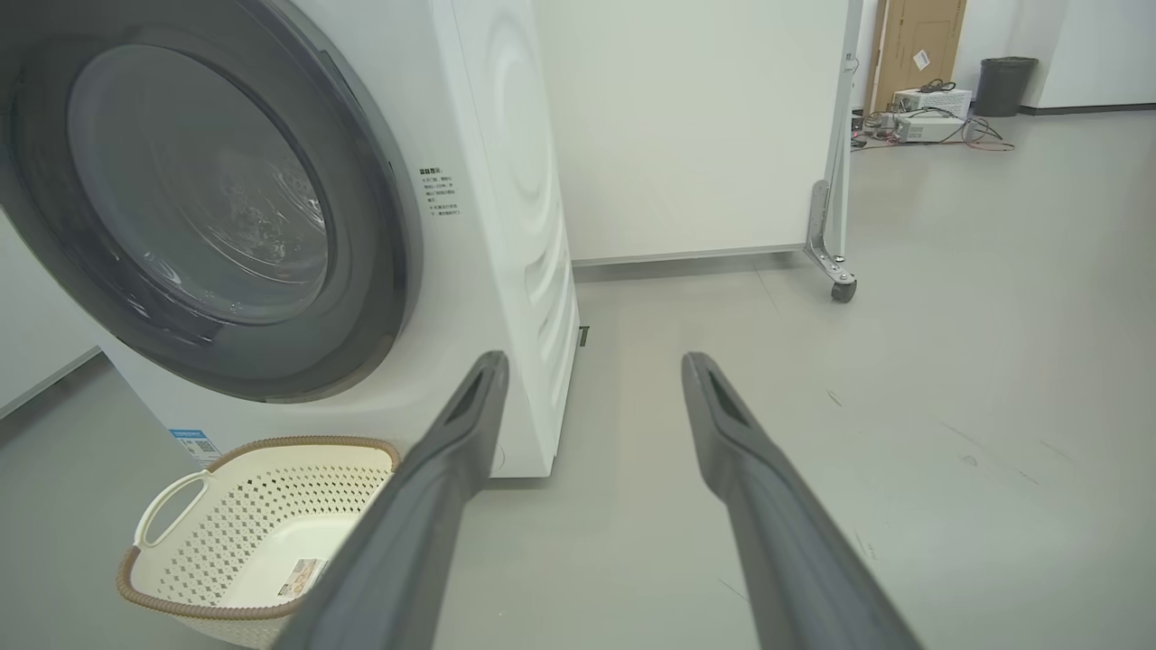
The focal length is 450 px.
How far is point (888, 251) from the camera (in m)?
1.187
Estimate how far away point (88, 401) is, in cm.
104.3
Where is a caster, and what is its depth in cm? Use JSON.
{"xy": [841, 290], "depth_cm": 99.0}
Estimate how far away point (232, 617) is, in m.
0.417
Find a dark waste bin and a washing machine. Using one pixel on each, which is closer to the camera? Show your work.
Dark waste bin: pixel (1005, 73), depth ≈ 202.4 cm
Washing machine: pixel (283, 199), depth ≈ 49.7 cm
Depths: 49.7 < 202.4
Closer to the camera: washing machine
